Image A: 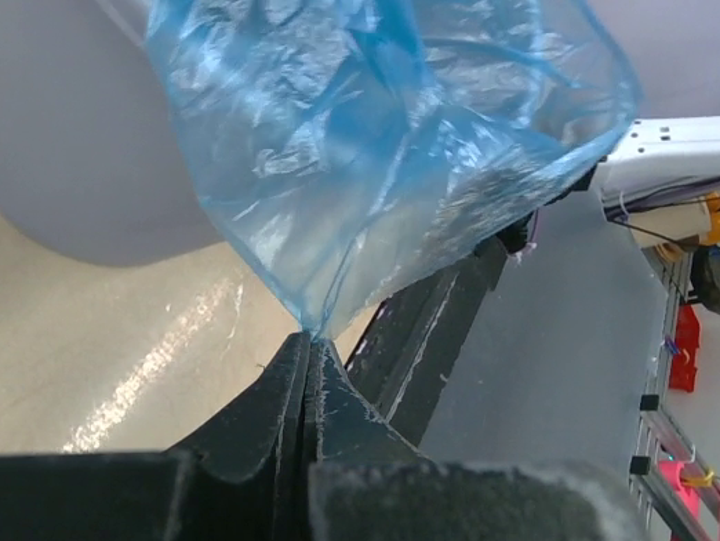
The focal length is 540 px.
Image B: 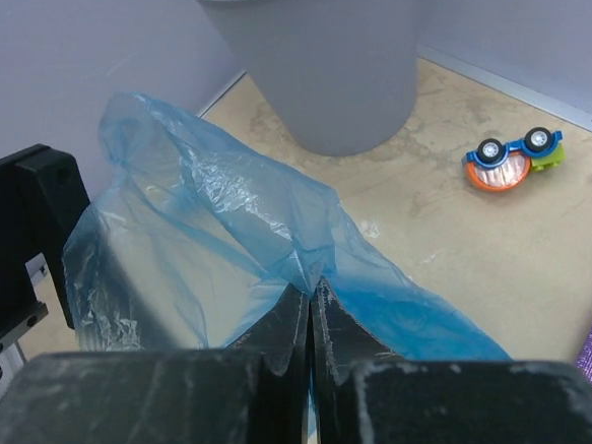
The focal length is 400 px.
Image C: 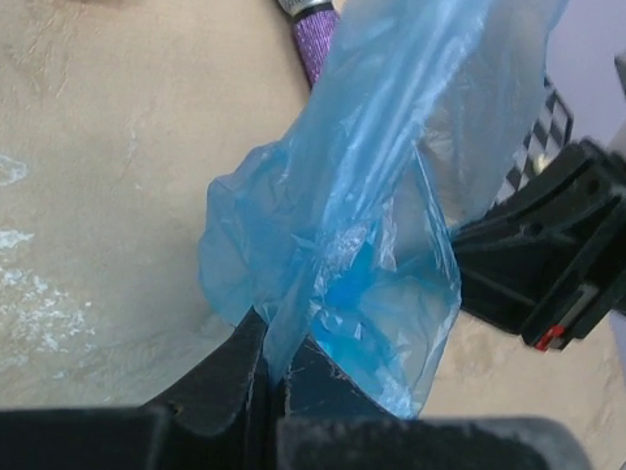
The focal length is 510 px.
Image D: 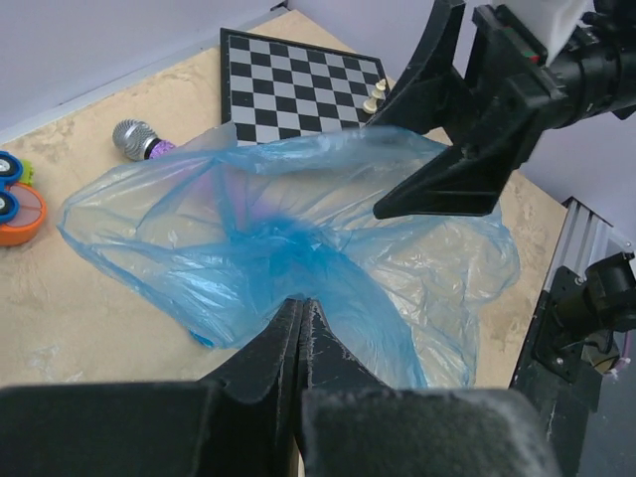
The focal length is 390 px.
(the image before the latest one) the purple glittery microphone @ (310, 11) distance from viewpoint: 40.4 centimetres
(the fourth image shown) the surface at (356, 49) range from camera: 82.5 centimetres
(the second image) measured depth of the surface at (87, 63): 56.8 centimetres
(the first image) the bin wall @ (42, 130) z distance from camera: 21.6 centimetres
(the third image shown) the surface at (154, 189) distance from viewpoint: 32.7 centimetres
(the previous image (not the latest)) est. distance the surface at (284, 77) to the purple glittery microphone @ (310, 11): 5.6 centimetres
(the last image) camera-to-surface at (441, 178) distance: 23.9 centimetres
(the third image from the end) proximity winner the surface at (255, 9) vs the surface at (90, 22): the surface at (255, 9)
